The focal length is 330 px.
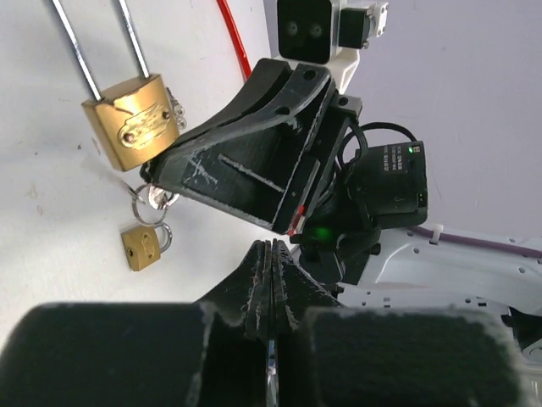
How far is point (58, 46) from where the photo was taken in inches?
9.93

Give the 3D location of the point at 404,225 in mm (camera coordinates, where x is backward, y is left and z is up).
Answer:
(-268, -107, -15)

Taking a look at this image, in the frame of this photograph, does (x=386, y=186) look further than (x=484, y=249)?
No

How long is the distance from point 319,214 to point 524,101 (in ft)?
1.793

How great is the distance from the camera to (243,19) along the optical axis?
580 mm

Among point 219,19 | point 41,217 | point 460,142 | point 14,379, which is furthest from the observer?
point 460,142

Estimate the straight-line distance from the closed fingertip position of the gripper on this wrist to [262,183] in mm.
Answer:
50

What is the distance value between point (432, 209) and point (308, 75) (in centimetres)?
57.9

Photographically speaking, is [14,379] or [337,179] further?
[337,179]

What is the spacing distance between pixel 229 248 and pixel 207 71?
0.246 metres

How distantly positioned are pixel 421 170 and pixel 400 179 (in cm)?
1.6

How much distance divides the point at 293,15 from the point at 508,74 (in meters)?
0.568

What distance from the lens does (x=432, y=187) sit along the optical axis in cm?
67.1

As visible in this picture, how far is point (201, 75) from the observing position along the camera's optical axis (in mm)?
437

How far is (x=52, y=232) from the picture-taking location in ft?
0.779

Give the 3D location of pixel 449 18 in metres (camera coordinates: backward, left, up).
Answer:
(-0.606, -0.329, 0.348)

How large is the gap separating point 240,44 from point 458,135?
44.2 cm

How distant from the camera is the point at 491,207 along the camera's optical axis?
25.21 inches

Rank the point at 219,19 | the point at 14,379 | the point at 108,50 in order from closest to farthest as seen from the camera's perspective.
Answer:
the point at 14,379 < the point at 108,50 < the point at 219,19

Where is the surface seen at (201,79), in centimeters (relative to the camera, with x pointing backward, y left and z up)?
(-43.6, 9.3, 16.8)

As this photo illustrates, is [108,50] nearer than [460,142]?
Yes

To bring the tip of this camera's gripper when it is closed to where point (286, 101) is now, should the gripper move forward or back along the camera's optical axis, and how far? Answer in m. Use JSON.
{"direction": "forward", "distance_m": 0.033}

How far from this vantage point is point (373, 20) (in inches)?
8.40

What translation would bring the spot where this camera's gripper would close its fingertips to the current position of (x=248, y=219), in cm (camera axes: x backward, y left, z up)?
(-3.2, 1.3, 1.1)

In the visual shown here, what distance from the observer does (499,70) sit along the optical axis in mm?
594

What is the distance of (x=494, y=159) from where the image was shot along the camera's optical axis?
623mm

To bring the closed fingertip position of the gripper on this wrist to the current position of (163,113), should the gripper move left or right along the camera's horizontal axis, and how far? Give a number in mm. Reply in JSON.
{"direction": "left", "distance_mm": 41}
